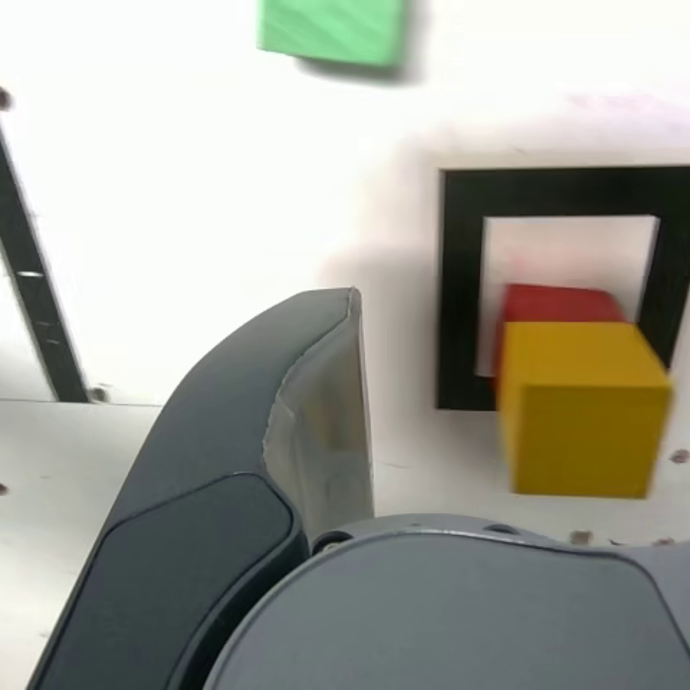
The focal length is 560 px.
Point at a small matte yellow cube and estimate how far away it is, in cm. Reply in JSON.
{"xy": [582, 387], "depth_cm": 15.6}
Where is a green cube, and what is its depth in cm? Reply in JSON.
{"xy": [360, 32], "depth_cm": 15.3}
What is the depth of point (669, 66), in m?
0.18
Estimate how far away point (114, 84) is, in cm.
20.6
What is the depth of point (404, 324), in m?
0.24
